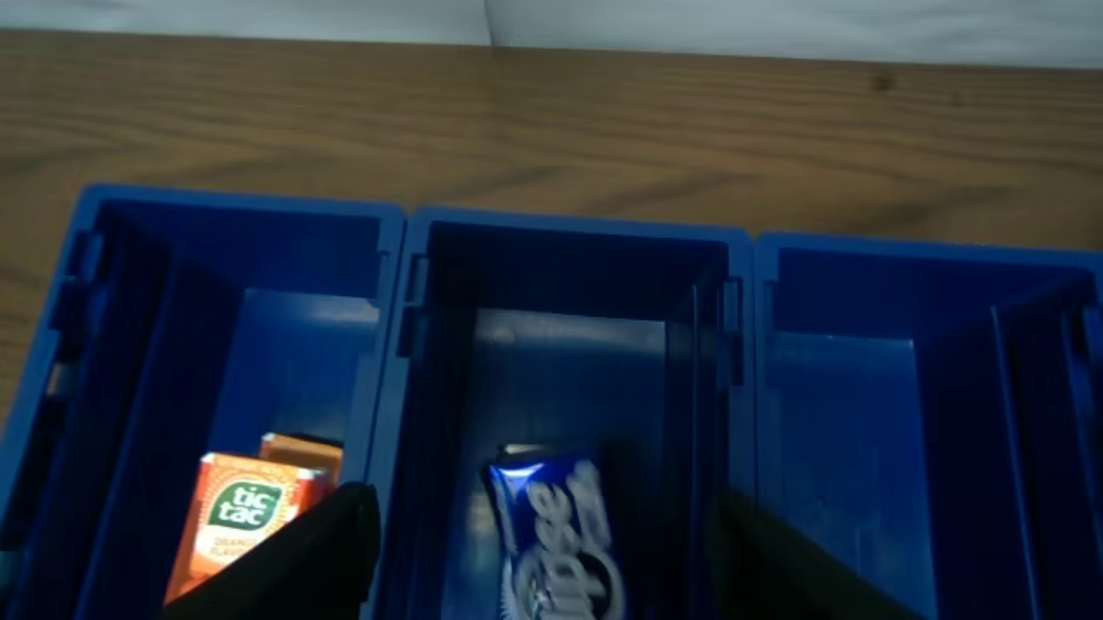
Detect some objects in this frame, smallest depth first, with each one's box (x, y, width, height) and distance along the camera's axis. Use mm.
blue candy package: [486, 446, 141, 174], 168 mm
orange tic tac box: [165, 453, 166, 150], 173 mm
blue plastic bin: [0, 186, 405, 434], 191 mm
blue plastic bin: [755, 234, 348, 384], 216 mm
blue plastic bin: [367, 208, 384, 410], 229 mm

